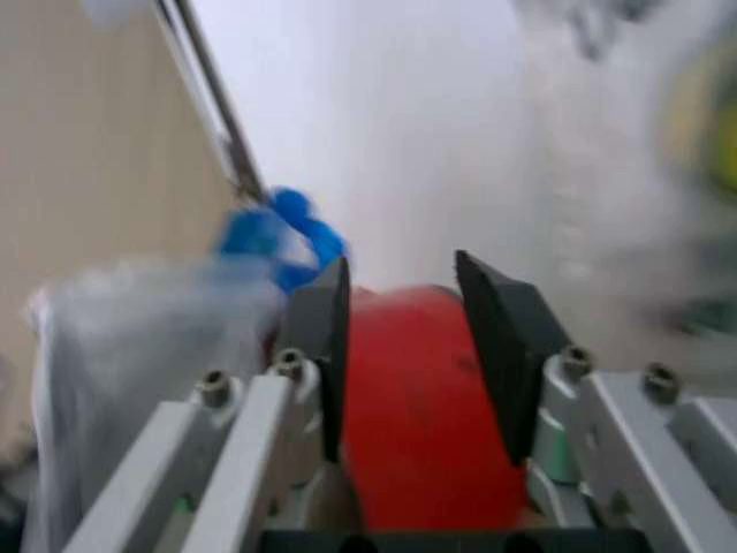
Question: Along the viewing direction, how far away is the spot at (272, 243)? (Unit: millimeters)
Answer: 232 mm

Question: How far is the spot at (19, 506) from me, looking through this camera? (Unit: millimeters)
Answer: 215 mm

Question: Where along the depth axis is the spot at (242, 304), counting from the camera? (Unit: millimeters)
Answer: 182 mm

Question: Where along the depth axis is the spot at (716, 77), counting from the camera? (Unit: millimeters)
Answer: 191 mm

Question: How much is the distance from the spot at (257, 278) to the spot at (242, 304)? (Unit: millimeters)
Answer: 16 mm

Question: Tell me the distance from the viewpoint to the spot at (709, 158). (Unit: millimeters)
Answer: 196 mm

Question: How far into the scene is the spot at (650, 112), counting from the camera? (Unit: millimeters)
Answer: 217 mm

